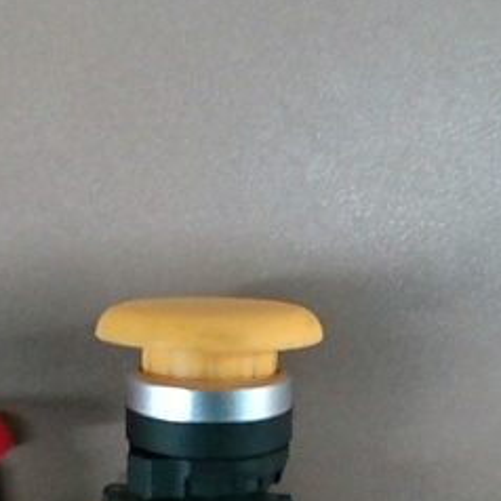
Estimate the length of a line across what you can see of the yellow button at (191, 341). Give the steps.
True size ≈ 3.7 cm
Edges: (108, 341), (318, 341)
Apparent size = 318 − 108 = 210 px
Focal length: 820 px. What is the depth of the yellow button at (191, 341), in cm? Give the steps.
Distance from the camera = focal length × true size ÷ apparent size = 820 × 3.7 ÷ 210 = 14.4 cm
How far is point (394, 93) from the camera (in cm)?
16.7
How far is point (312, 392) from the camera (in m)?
0.18
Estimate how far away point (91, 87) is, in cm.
16.9
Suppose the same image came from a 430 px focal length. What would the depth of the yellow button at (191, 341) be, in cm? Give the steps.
Distance from the camera = focal length × true size ÷ apparent size = 430 × 3.7 ÷ 210 = 7.6 cm
